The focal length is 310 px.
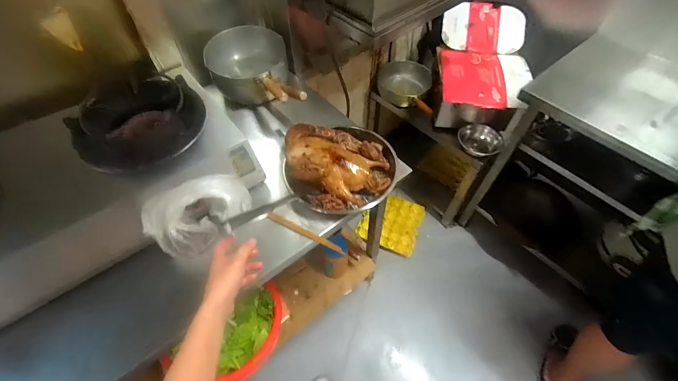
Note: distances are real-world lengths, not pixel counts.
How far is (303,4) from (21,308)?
104.4cm

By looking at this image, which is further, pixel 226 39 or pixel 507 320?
pixel 507 320

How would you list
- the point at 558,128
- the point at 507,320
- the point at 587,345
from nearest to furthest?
1. the point at 558,128
2. the point at 587,345
3. the point at 507,320

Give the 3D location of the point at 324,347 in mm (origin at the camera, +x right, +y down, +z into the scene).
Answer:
(-62, 653, 1283)

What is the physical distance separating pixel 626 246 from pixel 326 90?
1.24m

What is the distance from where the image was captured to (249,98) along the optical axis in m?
0.95

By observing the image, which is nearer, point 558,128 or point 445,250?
point 558,128

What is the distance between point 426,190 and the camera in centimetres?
163.8

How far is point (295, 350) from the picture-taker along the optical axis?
125.9 centimetres

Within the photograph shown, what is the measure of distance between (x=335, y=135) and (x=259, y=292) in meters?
0.55

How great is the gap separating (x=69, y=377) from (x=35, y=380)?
0.07 m

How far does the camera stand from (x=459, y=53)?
1205 millimetres

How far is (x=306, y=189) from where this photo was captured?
31.36 inches

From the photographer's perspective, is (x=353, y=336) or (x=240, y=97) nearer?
(x=240, y=97)

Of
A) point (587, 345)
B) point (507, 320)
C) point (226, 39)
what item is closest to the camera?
point (226, 39)

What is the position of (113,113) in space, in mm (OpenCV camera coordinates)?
(-553, -189, 757)

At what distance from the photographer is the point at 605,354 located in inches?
44.63

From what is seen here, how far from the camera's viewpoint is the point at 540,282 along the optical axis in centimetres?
135.1

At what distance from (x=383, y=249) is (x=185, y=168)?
3.233 feet

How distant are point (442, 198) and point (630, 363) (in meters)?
0.92

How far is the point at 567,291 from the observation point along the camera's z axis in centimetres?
127.8

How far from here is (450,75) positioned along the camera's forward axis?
1125mm

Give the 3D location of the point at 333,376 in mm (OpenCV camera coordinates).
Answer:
(-24, 749, 1244)
